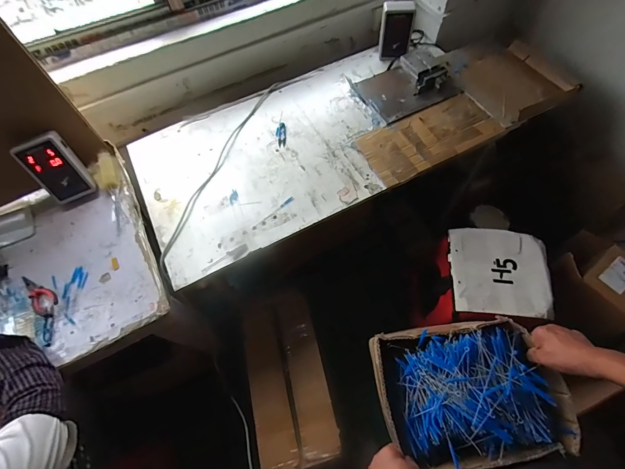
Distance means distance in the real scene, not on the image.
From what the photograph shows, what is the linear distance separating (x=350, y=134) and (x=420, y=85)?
319 millimetres

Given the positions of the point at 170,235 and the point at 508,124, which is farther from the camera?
the point at 508,124

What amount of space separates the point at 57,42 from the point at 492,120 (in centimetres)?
141.2

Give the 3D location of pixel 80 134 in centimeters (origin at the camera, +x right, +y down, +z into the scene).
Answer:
(-69.3, -29.9, 96.5)

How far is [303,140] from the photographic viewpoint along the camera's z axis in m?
1.103

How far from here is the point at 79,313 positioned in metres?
0.828

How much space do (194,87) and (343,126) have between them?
584 mm

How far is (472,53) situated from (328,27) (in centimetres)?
59.3

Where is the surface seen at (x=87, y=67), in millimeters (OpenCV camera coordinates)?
(-729, -543, 1051)

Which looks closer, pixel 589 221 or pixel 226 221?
pixel 226 221

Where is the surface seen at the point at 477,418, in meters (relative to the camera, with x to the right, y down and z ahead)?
(0.275, 0.307, 0.538)

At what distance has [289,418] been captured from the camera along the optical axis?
107.7 centimetres

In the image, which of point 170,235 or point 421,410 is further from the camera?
point 170,235

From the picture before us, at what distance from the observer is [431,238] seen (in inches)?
65.55

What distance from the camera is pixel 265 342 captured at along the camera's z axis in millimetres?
1173

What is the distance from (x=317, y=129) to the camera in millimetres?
1128

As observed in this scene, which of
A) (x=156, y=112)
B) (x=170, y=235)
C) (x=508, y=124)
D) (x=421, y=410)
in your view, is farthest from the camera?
(x=156, y=112)

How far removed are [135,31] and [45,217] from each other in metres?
0.660

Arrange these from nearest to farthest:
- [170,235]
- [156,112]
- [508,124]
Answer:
[170,235] → [508,124] → [156,112]

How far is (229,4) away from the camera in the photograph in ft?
3.658

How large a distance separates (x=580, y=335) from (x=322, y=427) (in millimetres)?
789

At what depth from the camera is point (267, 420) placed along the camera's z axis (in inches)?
42.14

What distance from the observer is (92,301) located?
840 mm
